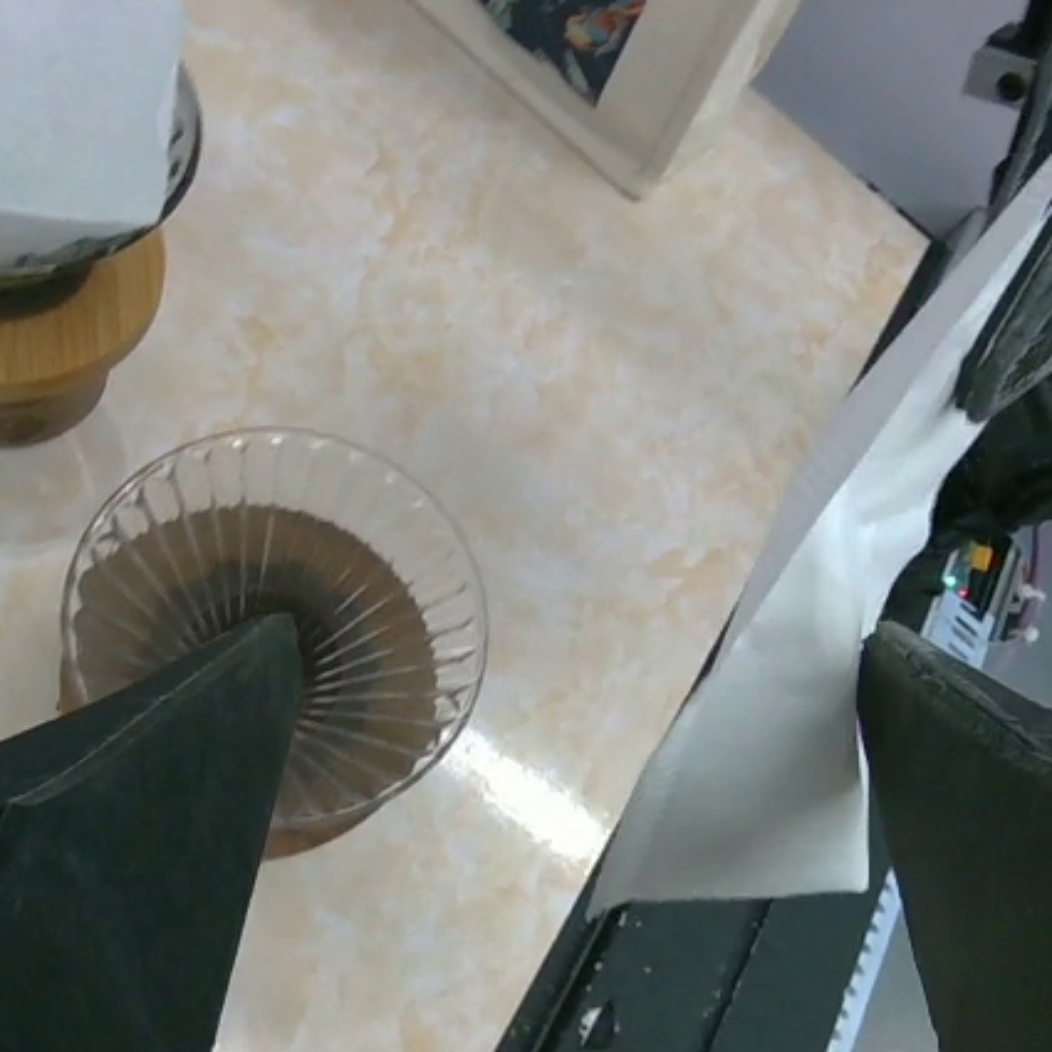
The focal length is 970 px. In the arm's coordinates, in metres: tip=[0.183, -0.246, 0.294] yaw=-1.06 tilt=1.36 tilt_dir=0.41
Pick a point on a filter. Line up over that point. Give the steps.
Filter: at (800, 672)
Where the gripper would land: (399, 788)
Gap right in the picture ≈ 0.029 m
Gap up in the picture ≈ -0.006 m (as if seen from straight overhead; perspective puts the point's pixel above the landing spot)
Picture right, in the arm's axes = (cos(yaw), sin(yaw)) = (cos(-1.06), sin(-1.06)) = (0.489, -0.872)
Picture up, in the arm's axes = (-sin(yaw), cos(yaw)) = (0.872, 0.489)
Move = gap right × picture right + gap up × picture up = 0.029 × (0.489, -0.872) + (-0.006) × (0.872, 0.489) = (0.009, -0.028) m
New position = tip + move = (0.183, -0.246) + (0.009, -0.028) = (0.192, -0.274) m
Distance to move = √(0.009² + (-0.028)²) = 0.029 m
Already lined up (within 0.02 m)? 0.029 ≥ 0.02, so no
